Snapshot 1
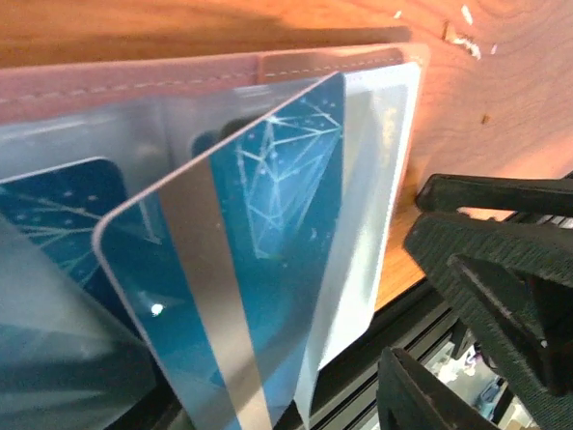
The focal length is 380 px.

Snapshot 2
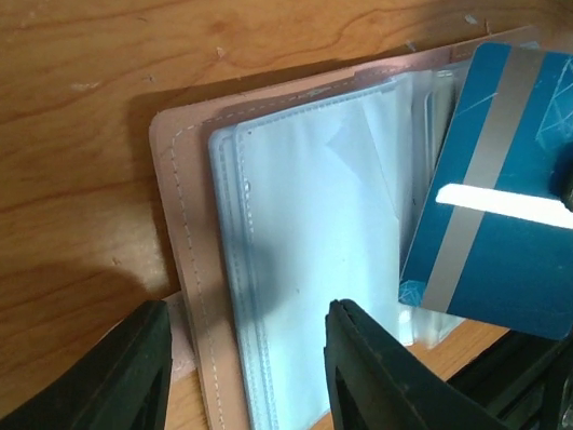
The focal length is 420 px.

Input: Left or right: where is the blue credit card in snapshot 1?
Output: Left
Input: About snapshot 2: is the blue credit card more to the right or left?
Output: Right
